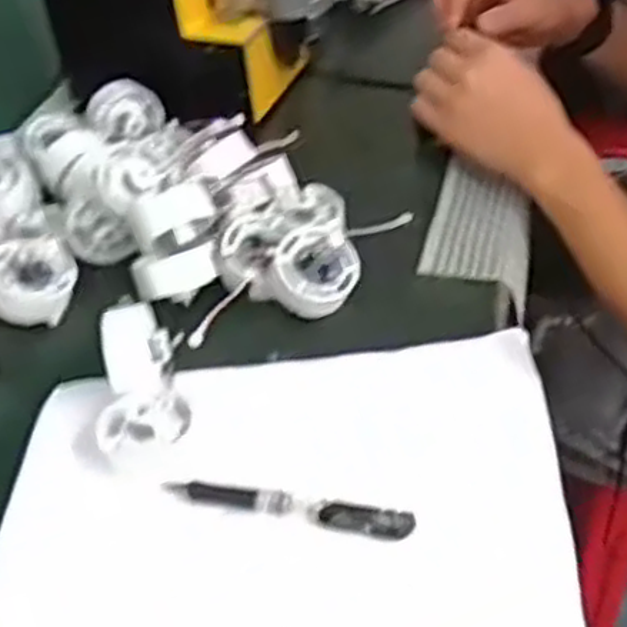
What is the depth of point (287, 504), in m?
0.49
